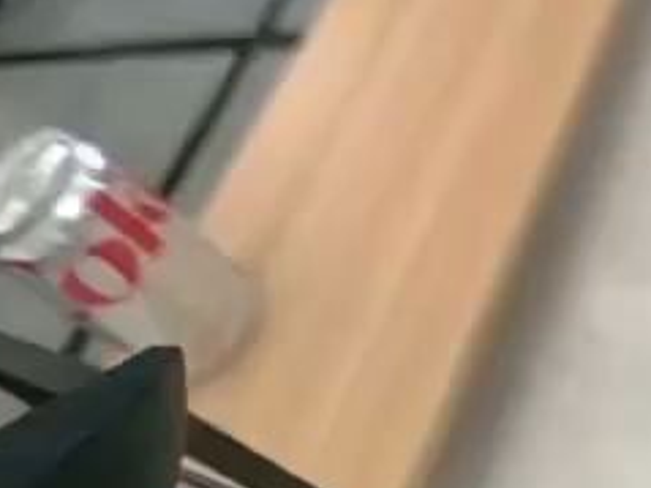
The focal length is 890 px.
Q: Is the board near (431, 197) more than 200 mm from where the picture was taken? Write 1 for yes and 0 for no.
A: 1
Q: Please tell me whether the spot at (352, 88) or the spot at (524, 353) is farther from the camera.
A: The spot at (352, 88) sits farther back.
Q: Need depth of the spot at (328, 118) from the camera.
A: The spot at (328, 118) sits about 480 mm away.
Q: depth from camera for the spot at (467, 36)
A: Depth: 458 mm.
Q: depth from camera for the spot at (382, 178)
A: About 433 mm.
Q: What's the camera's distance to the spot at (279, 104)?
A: 509 mm, roughly.
